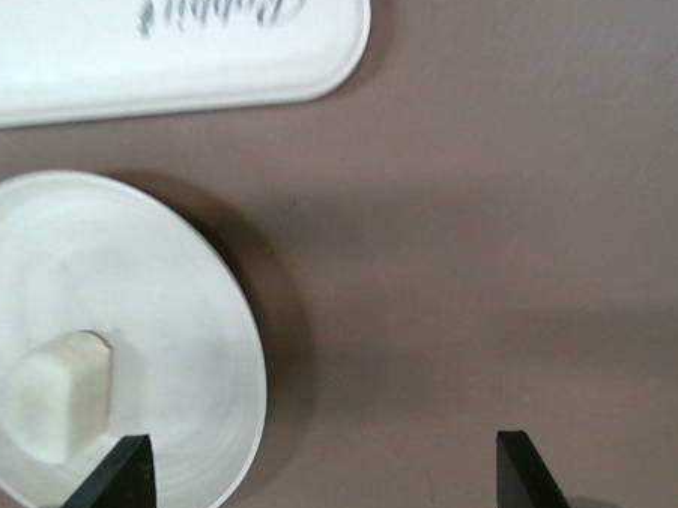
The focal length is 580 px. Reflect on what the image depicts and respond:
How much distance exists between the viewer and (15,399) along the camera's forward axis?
31.3cm

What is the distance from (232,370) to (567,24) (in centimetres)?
22.3

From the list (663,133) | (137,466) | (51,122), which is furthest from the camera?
(51,122)

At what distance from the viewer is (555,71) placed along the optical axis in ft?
0.788

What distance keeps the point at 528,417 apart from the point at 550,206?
102mm

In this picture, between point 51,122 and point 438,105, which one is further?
point 51,122

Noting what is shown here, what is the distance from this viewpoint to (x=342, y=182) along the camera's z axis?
27.5 centimetres

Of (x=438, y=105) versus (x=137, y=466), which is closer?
(x=137, y=466)

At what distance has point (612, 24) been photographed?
0.230 metres

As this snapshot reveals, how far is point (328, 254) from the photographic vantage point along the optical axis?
28.4 centimetres

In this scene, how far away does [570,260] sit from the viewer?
0.839 feet

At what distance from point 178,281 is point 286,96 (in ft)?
0.353

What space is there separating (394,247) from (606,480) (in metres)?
0.150

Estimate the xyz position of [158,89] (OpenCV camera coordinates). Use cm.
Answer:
(-8.7, -8.0, 28.3)

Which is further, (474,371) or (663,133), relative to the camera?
(474,371)

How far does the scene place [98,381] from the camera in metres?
0.321

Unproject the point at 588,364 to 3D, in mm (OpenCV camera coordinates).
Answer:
(115, 51, 264)

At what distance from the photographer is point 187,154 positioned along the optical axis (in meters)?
0.292

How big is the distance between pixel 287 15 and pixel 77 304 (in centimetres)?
18.9

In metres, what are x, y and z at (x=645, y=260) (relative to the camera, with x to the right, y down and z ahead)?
(0.134, 0.003, 0.248)

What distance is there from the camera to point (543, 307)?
0.263 metres

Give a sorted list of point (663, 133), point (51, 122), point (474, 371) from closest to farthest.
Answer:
point (663, 133)
point (474, 371)
point (51, 122)

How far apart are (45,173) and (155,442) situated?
15.3cm
